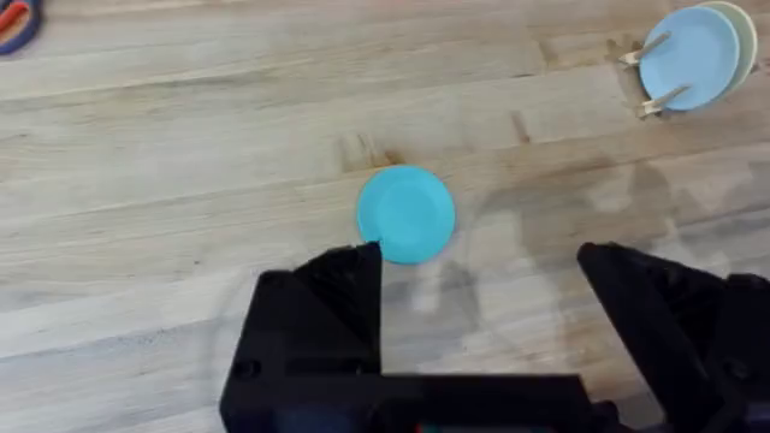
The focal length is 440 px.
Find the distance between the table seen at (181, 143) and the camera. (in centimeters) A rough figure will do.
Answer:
50 centimeters.
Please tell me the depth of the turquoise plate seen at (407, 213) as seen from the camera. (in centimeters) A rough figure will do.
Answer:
51 centimeters.
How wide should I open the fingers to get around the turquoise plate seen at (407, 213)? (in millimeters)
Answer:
116 millimeters.
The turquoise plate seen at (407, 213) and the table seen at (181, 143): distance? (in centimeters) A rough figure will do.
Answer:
27 centimeters.
